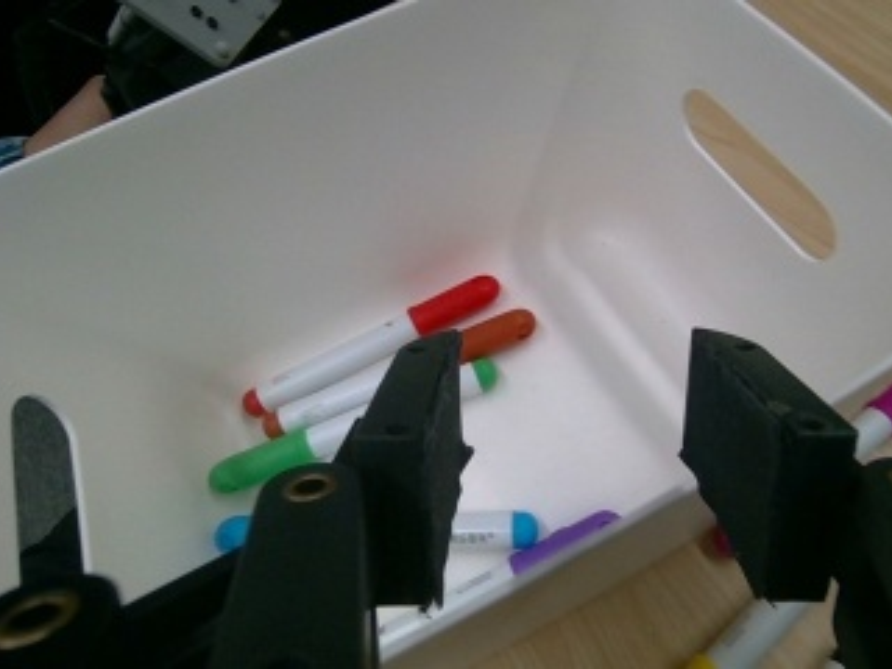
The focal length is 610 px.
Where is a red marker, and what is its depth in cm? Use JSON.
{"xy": [452, 305], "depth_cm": 29.5}
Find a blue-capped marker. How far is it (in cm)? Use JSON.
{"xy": [486, 531], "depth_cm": 24.9}
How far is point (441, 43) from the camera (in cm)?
21.8
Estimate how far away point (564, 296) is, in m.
0.305
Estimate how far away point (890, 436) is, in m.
0.252
